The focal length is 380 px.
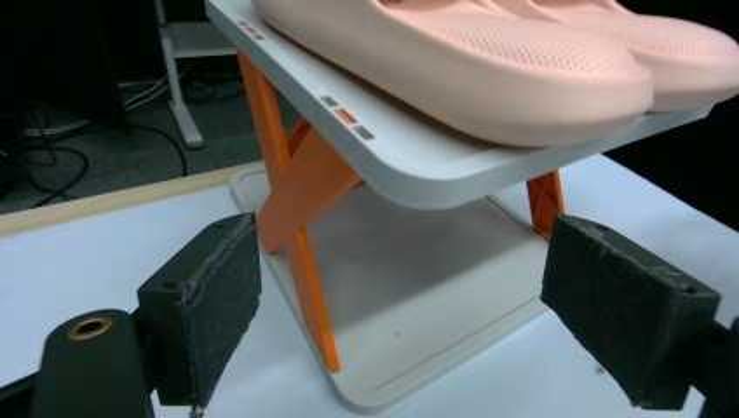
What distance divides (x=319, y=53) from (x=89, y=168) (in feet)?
5.25

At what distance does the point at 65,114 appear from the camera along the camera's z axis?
5.368 feet

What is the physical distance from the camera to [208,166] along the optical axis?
151.3 cm

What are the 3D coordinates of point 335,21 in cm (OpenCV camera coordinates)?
(-1.5, -8.2, 16.4)

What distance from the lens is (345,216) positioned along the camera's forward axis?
0.35 meters

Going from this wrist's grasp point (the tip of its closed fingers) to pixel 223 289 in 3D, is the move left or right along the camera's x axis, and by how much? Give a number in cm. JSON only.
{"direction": "left", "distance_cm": 3.9}

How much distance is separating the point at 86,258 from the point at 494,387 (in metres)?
0.31

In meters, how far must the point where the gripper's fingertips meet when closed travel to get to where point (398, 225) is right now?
0.23

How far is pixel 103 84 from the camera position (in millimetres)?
1287

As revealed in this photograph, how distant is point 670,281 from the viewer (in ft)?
0.21

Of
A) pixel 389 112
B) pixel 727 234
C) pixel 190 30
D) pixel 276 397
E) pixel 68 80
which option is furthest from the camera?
pixel 190 30

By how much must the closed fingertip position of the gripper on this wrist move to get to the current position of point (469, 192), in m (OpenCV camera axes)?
(0.024, -0.013, 0.012)

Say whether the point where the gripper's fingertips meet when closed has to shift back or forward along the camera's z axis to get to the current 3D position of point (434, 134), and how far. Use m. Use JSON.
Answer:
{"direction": "forward", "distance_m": 0.027}

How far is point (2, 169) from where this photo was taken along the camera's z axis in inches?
47.72

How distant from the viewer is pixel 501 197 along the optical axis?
1.373 feet

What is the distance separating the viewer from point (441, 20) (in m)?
0.14

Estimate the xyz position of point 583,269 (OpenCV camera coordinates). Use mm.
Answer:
(48, 13, 84)

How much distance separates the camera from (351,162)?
0.446 feet

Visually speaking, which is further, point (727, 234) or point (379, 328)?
point (727, 234)

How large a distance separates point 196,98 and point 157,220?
1851mm

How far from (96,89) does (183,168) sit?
0.38m

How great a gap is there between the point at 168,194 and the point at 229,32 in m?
0.22

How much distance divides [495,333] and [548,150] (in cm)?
17.4

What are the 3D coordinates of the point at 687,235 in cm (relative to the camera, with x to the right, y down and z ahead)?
(34.6, 2.9, 40.9)

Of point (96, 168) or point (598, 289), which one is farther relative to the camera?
point (96, 168)

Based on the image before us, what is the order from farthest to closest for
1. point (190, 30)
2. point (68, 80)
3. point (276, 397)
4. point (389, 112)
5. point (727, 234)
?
1. point (190, 30)
2. point (68, 80)
3. point (727, 234)
4. point (276, 397)
5. point (389, 112)

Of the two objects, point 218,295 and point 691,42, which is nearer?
point 218,295
